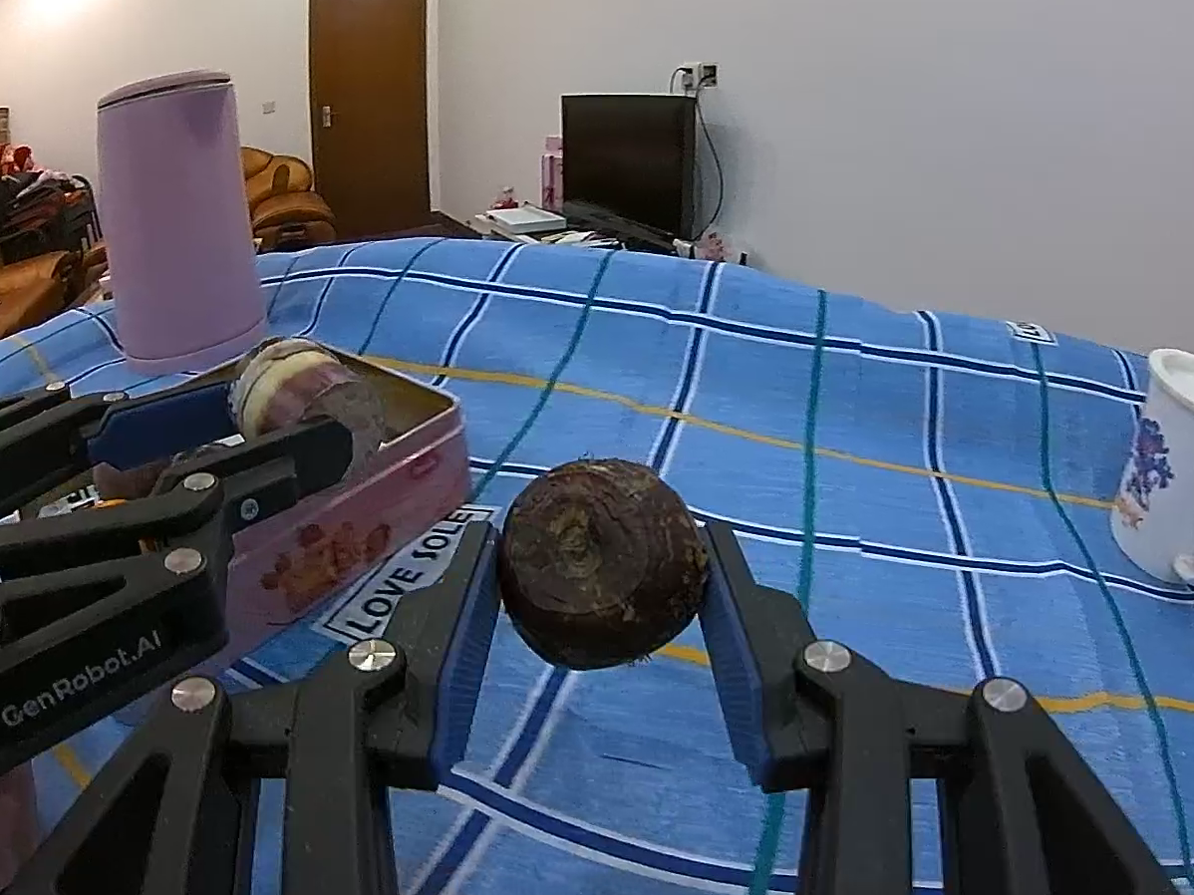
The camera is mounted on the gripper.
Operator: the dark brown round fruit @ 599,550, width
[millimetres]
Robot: 38
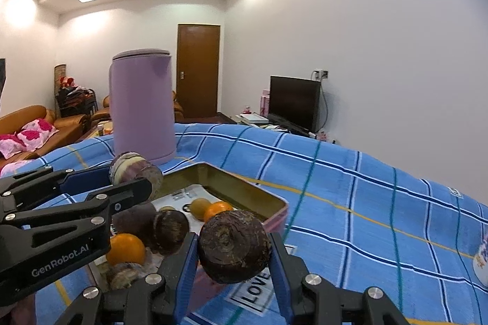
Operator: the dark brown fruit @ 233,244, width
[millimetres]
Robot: 37
